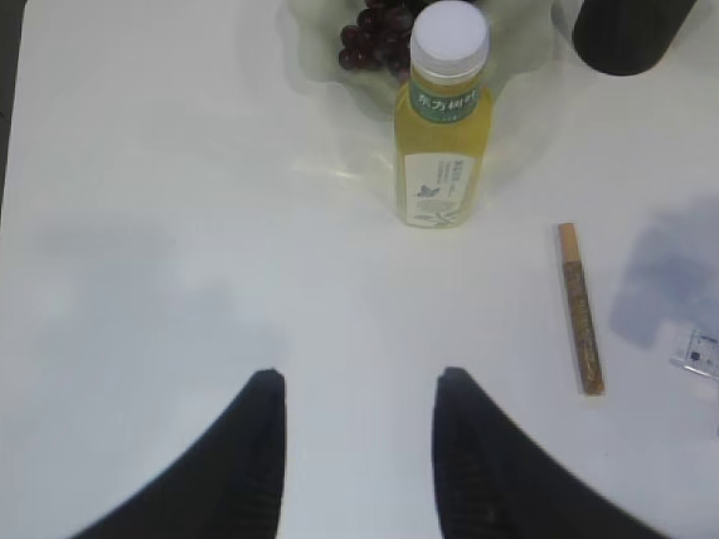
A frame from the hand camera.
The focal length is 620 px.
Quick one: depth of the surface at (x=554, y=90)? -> Approx. 0.530m.
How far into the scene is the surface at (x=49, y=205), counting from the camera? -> Approx. 0.528m.
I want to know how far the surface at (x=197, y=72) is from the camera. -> Approx. 0.562m.
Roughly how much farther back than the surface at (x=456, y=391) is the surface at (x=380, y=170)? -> Approx. 0.409m.
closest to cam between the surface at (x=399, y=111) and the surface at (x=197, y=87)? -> The surface at (x=399, y=111).
